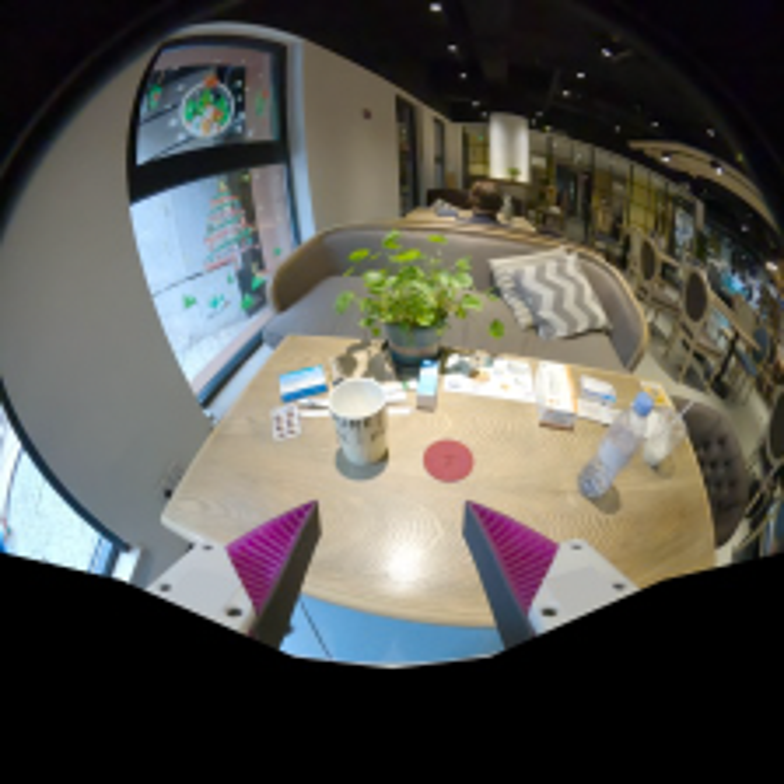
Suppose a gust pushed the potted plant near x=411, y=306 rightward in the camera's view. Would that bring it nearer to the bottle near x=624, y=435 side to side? yes
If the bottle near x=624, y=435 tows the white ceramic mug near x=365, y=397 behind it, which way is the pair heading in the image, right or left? right
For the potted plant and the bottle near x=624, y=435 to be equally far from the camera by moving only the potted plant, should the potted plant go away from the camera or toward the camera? toward the camera
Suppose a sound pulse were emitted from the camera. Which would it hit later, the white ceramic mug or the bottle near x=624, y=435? the white ceramic mug
